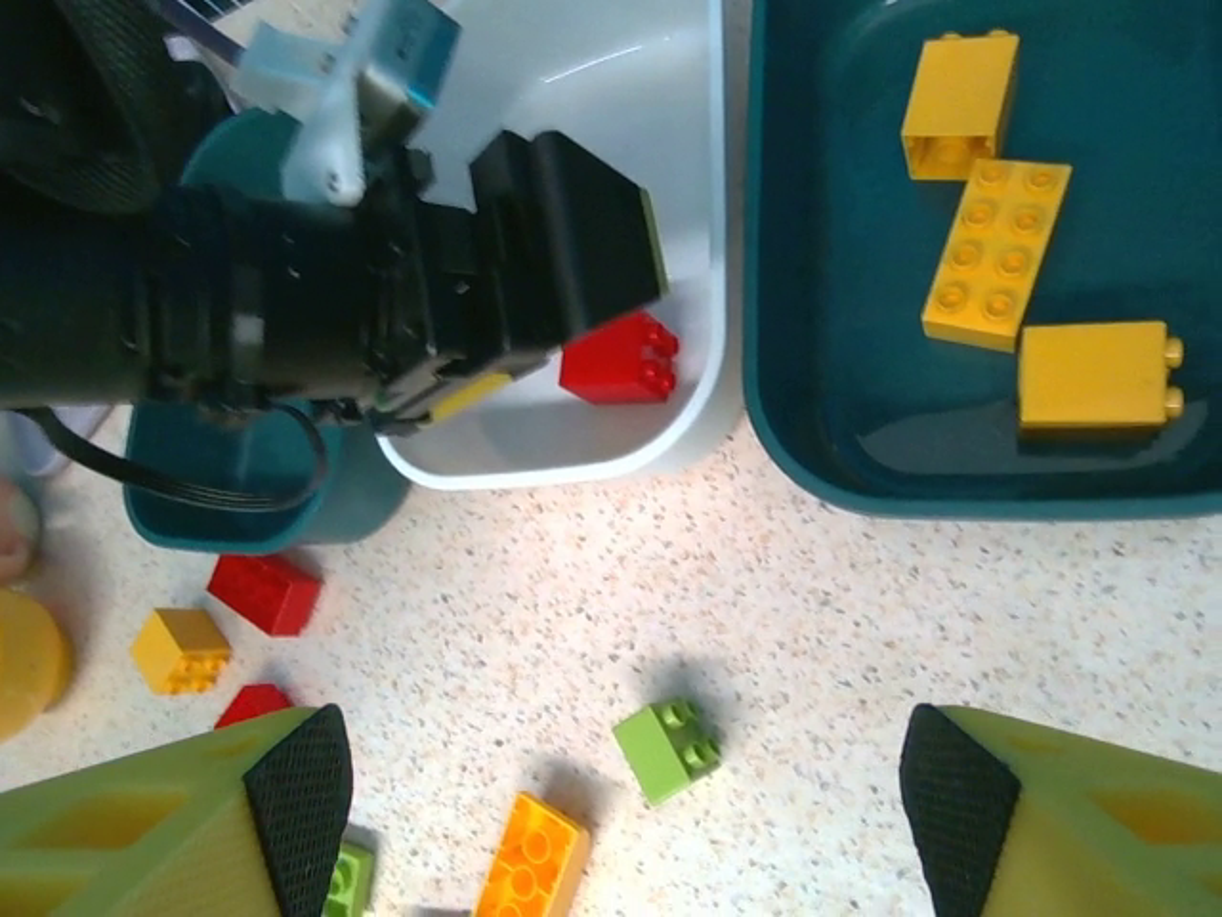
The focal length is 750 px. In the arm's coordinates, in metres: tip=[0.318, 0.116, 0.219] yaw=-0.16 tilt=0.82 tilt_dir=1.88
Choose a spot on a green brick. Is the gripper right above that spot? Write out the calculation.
Green brick: at (669, 749)
Where the gripper would land: (875, 682)
Gap right in the picture ≈ -0.070 m
Gap up in the picture ≈ -0.023 m
Picture right, in the arm's axes = (cos(yaw), sin(yaw)) = (cos(-0.16), sin(-0.16)) = (0.987, -0.159)
Picture up, in the arm's axes = (-sin(yaw), cos(yaw)) = (0.159, 0.987)
Move = gap right × picture right + gap up × picture up = -0.070 × (0.987, -0.159) + (-0.023) × (0.159, 0.987) = (-0.073, -0.012) m
Goal = tip + move = (0.318, 0.116) + (-0.073, -0.012) = (0.245, 0.104) m
Distance to move = √((-0.073)² + (-0.012)²) = 0.074 m
Lined up (within 0.02 m)? 0.074 ≥ 0.02, so no
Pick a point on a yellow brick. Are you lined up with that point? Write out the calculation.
Yellow brick: at (1003, 224)
Where the gripper would land: (875, 682)
Gap right in the picture ≈ 0.062 m
Gap up in the picture ≈ 0.156 m
Picture right, in the arm's axes = (cos(yaw), sin(yaw)) = (cos(-0.16), sin(-0.16)) = (0.987, -0.159)
Picture up, in the arm's axes = (-sin(yaw), cos(yaw)) = (0.159, 0.987)
Move = gap right × picture right + gap up × picture up = 0.062 × (0.987, -0.159) + 0.156 × (0.159, 0.987) = (0.086, 0.144) m
Goal = tip + move = (0.318, 0.116) + (0.086, 0.144) = (0.404, 0.260) m
Distance to move = √(0.086² + 0.144²) = 0.168 m
Lined up (within 0.02 m)? 0.168 ≥ 0.02, so no
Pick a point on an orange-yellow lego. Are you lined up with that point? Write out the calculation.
Orange-yellow lego: at (545, 849)
Where the gripper would land: (875, 682)
Gap right in the picture ≈ -0.131 m
Gap up in the picture ≈ -0.065 m
Picture right, in the arm's axes = (cos(yaw), sin(yaw)) = (cos(-0.16), sin(-0.16)) = (0.987, -0.159)
Picture up, in the arm's axes = (-sin(yaw), cos(yaw)) = (0.159, 0.987)
Move = gap right × picture right + gap up × picture up = -0.131 × (0.987, -0.159) + (-0.065) × (0.159, 0.987) = (-0.140, -0.043) m
Goal = tip + move = (0.318, 0.116) + (-0.140, -0.043) = (0.178, 0.073) m
Distance to move = √((-0.140)² + (-0.043)²) = 0.146 m
Lined up (within 0.02 m)? 0.146 ≥ 0.02, so no
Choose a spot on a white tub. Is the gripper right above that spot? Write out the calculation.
White tub: at (621, 75)
Where the gripper would land: (875, 682)
Gap right in the picture ≈ -0.094 m
Gap up in the picture ≈ 0.296 m
Picture right, in the arm's axes = (cos(yaw), sin(yaw)) = (cos(-0.16), sin(-0.16)) = (0.987, -0.159)
Picture up, in the arm's axes = (-sin(yaw), cos(yaw)) = (0.159, 0.987)
Move = gap right × picture right + gap up × picture up = -0.094 × (0.987, -0.159) + 0.296 × (0.159, 0.987) = (-0.046, 0.307) m
Goal = tip + move = (0.318, 0.116) + (-0.046, 0.307) = (0.272, 0.423) m
Distance to move = √((-0.046)² + 0.307²) = 0.310 m
Lined up (within 0.02 m)? 0.310 ≥ 0.02, so no
